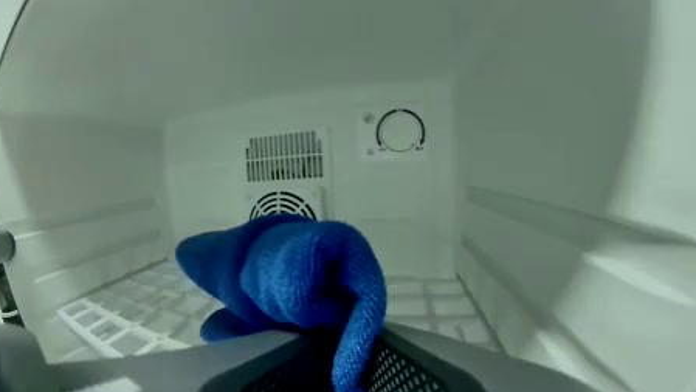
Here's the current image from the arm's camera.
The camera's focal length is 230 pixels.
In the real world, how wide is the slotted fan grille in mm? roughly 50 mm
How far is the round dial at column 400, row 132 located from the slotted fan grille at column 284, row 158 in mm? roughly 120 mm
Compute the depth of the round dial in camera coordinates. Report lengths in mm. roughly 211 mm
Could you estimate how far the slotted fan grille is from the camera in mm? roughly 236 mm
